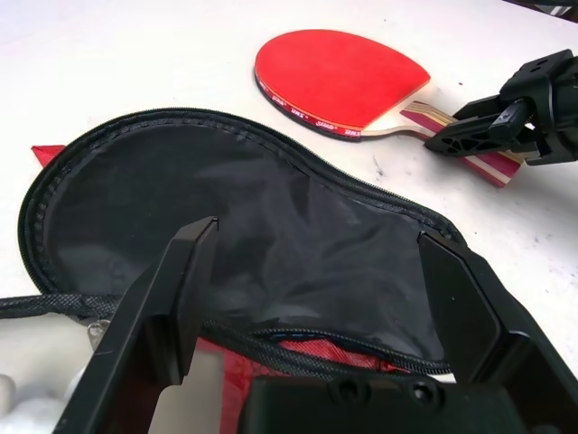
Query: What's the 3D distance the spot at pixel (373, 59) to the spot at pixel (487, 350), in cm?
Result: Approximately 35.6 centimeters
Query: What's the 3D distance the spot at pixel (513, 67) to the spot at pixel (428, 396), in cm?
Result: Approximately 45.6 centimeters
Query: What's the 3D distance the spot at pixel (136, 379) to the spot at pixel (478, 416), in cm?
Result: Approximately 6.3 centimeters
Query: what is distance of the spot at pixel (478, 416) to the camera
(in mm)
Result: Approximately 57 millimeters
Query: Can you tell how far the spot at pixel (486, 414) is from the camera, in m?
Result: Approximately 0.058 meters
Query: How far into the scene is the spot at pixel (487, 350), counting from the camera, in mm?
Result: Approximately 83 millimeters
